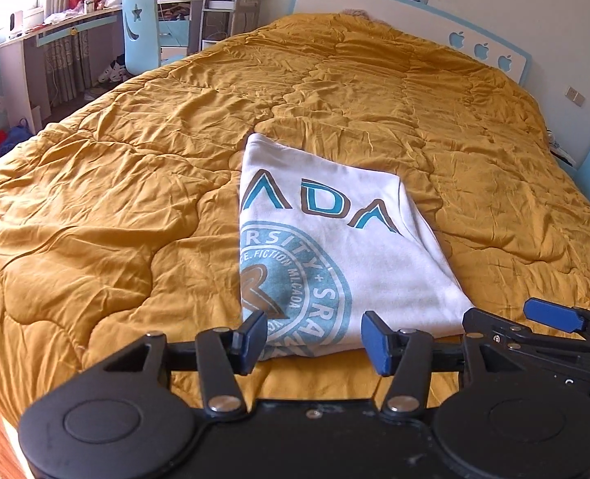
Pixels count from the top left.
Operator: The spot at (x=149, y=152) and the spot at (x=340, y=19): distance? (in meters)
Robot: 1.373 meters
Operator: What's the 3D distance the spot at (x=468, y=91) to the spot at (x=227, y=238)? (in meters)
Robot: 1.459 meters
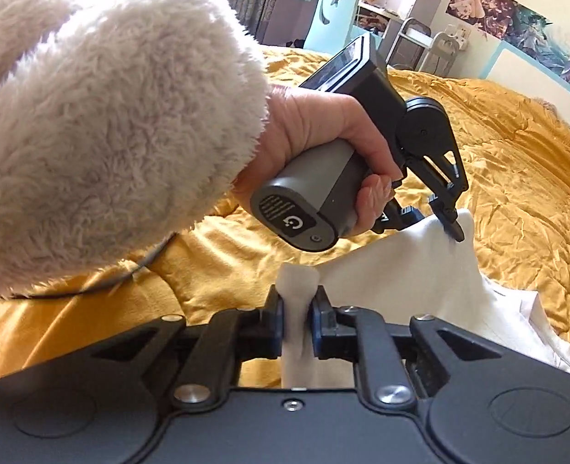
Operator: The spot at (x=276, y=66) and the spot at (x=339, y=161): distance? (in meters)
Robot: 0.546 meters
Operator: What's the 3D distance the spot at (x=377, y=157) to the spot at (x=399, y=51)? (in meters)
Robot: 1.817 meters
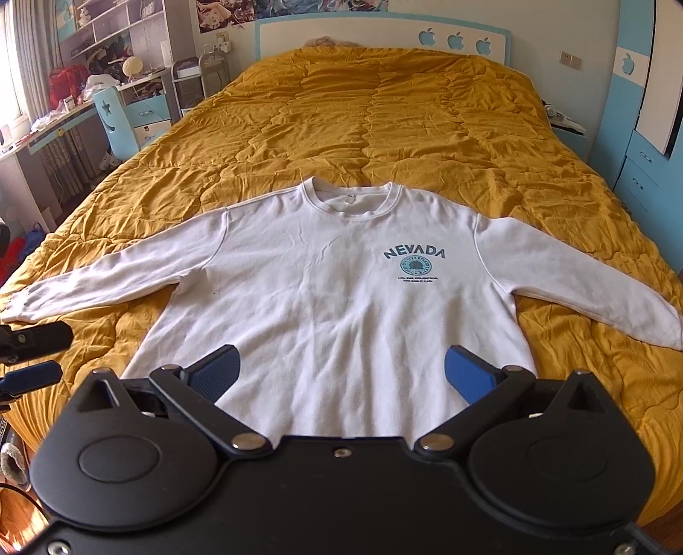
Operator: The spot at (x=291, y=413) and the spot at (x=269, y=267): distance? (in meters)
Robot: 0.244 meters
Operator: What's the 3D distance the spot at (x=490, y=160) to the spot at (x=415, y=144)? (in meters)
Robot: 0.216 meters
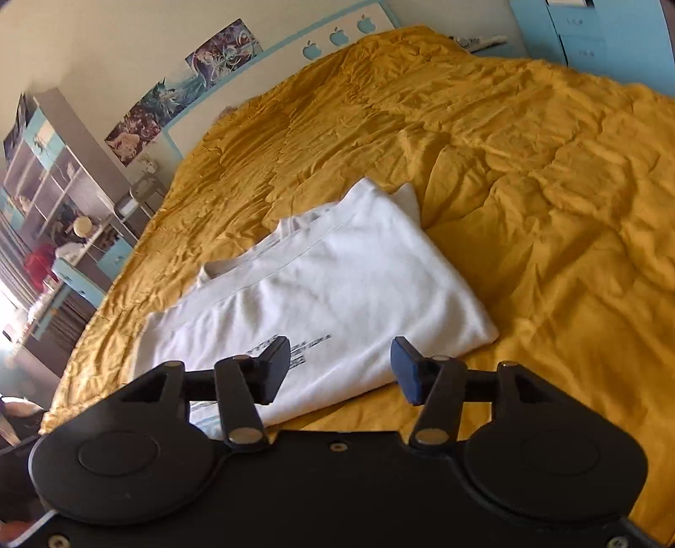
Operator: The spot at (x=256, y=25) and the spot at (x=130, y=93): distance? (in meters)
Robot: 0.925 meters
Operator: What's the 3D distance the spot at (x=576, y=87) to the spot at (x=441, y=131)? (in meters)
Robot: 0.283 meters
